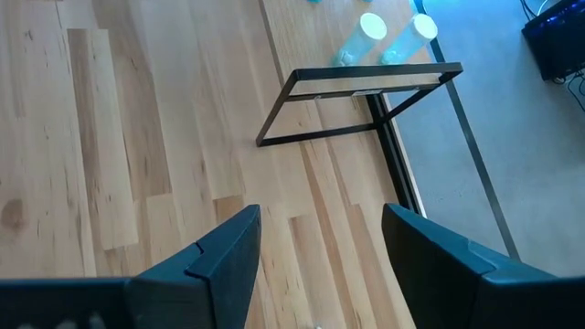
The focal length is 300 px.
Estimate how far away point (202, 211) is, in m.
0.364
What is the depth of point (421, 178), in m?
1.592
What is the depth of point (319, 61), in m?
0.298
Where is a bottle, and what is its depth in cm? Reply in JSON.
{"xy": [419, 32], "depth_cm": 27.0}
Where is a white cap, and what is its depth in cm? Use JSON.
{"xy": [372, 26], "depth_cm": 25.1}
